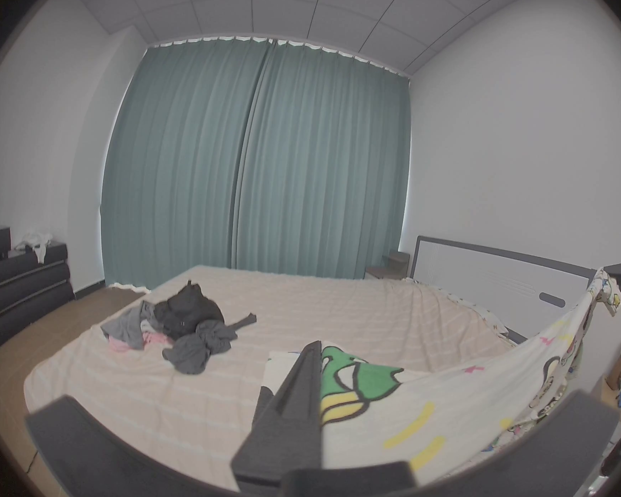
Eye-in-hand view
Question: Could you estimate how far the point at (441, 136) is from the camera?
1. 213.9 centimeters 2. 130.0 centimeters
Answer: 2.

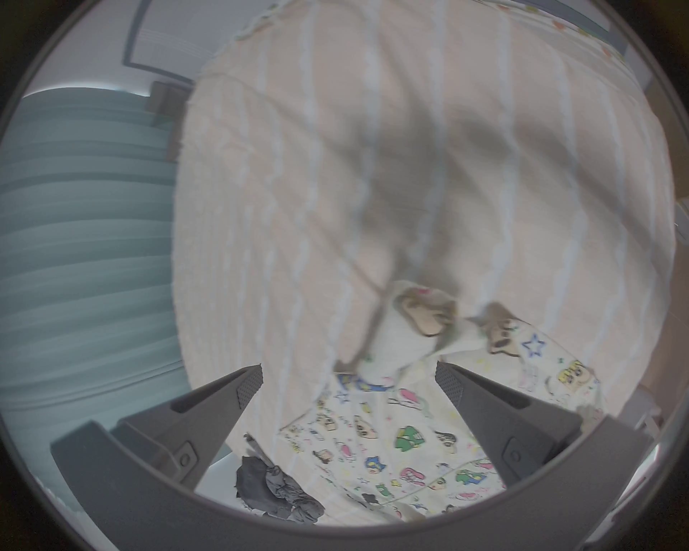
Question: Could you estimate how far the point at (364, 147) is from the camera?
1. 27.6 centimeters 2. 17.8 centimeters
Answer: 2.

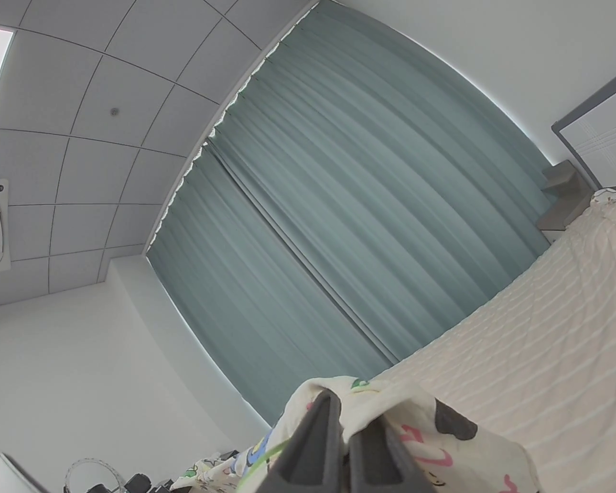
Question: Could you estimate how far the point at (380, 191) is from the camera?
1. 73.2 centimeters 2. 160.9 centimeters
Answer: 2.

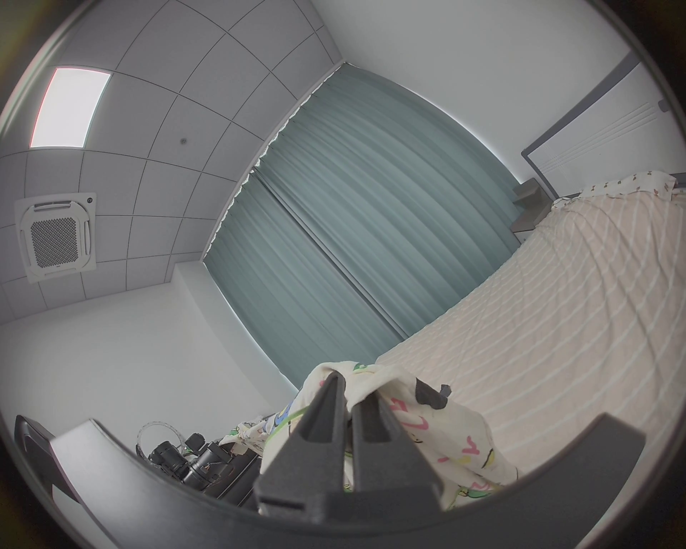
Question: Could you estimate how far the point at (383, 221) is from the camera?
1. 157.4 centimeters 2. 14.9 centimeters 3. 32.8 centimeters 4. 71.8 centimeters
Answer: 1.

